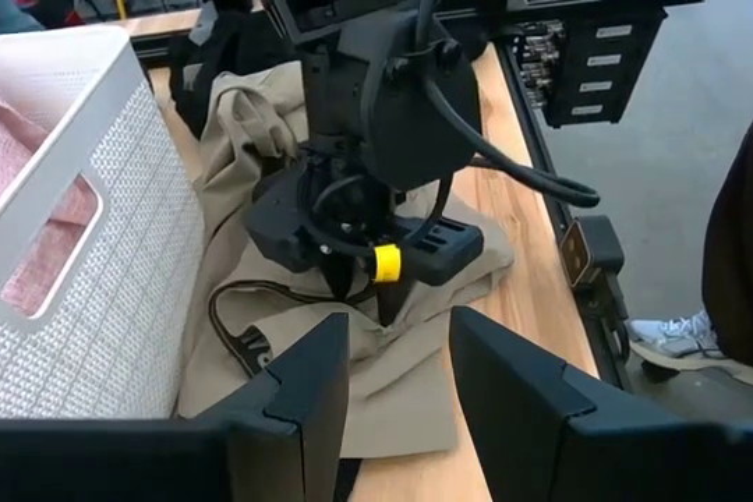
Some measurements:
Q: If the end effector wanted to touch the pink garment at column 4, row 138, how should it shift along each of its own axes?
A) left 238 millimeters / up 28 millimeters / forward 199 millimeters
B) left 238 millimeters / down 28 millimeters / forward 199 millimeters
C) right 238 millimeters / down 28 millimeters / forward 199 millimeters
D) right 238 millimeters / up 28 millimeters / forward 199 millimeters
A: A
Q: If the end effector wanted to touch the tan garment at column 400, row 423, how should it shift along each of its own axes?
A) left 22 millimeters / down 174 millimeters / forward 173 millimeters
B) right 22 millimeters / down 174 millimeters / forward 173 millimeters
C) right 22 millimeters / up 174 millimeters / forward 173 millimeters
D) left 22 millimeters / up 174 millimeters / forward 173 millimeters
A: B
